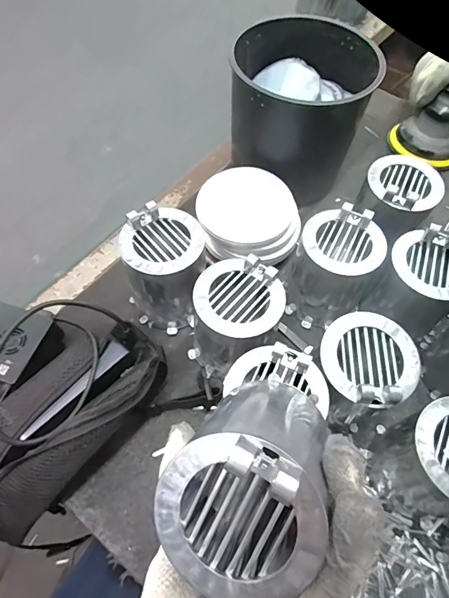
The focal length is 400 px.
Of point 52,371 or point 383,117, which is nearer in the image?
point 52,371

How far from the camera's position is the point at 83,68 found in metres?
0.758

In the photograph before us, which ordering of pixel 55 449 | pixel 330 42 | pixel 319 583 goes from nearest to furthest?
1. pixel 319 583
2. pixel 55 449
3. pixel 330 42

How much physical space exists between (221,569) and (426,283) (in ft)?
1.071

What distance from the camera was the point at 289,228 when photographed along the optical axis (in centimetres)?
49.2

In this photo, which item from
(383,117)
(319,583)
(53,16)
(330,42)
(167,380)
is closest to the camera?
(319,583)

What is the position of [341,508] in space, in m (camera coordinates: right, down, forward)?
(0.056, 0.100, 0.192)

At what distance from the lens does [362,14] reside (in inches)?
36.32

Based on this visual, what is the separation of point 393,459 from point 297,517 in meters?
0.249

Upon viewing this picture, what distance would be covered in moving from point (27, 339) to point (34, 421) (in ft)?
0.281

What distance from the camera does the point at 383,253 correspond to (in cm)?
41.7

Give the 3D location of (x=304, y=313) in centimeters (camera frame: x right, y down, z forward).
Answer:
(9.6, 1.7, 48.6)

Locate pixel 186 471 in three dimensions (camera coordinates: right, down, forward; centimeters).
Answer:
(-2.0, 8.8, 20.4)

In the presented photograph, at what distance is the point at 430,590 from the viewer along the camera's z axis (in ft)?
1.198

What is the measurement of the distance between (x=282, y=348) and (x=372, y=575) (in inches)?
9.02

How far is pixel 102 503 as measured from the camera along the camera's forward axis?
38.8 cm

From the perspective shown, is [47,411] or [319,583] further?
[47,411]

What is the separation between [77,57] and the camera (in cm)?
76.3

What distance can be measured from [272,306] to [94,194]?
380mm

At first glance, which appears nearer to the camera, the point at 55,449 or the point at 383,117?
the point at 55,449

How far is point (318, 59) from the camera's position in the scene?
543 millimetres

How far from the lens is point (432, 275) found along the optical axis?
1.349ft

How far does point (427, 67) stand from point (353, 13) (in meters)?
0.440
